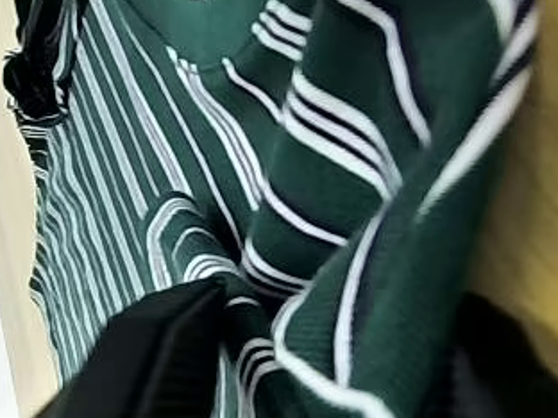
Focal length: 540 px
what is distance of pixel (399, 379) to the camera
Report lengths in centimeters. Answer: Looking through the camera, pixel (399, 379) is about 6.9 centimetres away.
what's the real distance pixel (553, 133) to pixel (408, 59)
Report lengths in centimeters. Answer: Taking depth into account, pixel (553, 133) and pixel (408, 59) are 2.2 centimetres apart.
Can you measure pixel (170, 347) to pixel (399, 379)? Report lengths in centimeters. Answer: Pixel (170, 347) and pixel (399, 379) sit about 3.0 centimetres from each other.
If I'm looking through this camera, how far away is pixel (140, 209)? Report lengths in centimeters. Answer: Pixel (140, 209) appears at a camera distance of 19.3 centimetres.
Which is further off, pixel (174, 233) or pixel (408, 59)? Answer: Of pixel (174, 233) and pixel (408, 59), the more distant from the viewpoint is pixel (174, 233).
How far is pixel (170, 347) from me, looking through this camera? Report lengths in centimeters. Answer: Looking through the camera, pixel (170, 347) is about 7.0 centimetres away.
